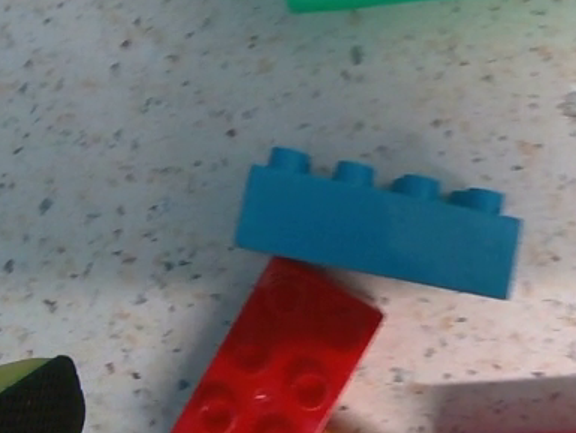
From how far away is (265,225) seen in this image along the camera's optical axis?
0.13 m

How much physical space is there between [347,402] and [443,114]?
0.08 meters

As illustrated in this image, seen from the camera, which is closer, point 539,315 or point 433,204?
point 433,204

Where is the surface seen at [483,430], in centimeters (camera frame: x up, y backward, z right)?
(-5.9, -16.0, 5.4)

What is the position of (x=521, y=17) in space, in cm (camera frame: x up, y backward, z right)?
(5.7, -15.8, 6.7)

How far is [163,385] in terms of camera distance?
0.17 metres

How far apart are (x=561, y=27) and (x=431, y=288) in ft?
0.28

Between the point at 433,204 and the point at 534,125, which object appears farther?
the point at 534,125

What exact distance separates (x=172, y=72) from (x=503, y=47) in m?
0.09

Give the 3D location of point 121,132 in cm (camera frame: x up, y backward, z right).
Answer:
(2.3, -16.5, -4.5)

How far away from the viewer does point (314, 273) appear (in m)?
0.14

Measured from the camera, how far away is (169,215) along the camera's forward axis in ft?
0.54

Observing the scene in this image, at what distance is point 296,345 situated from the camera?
0.14 meters

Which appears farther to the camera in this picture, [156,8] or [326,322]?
[156,8]

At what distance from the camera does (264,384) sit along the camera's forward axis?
144mm

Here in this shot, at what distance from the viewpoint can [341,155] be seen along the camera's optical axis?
0.16 meters

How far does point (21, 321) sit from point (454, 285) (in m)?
0.12

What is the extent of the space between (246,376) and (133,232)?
0.05 meters

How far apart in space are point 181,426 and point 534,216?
0.353 ft

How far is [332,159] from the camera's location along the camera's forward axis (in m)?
0.16

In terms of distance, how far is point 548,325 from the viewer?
0.16m
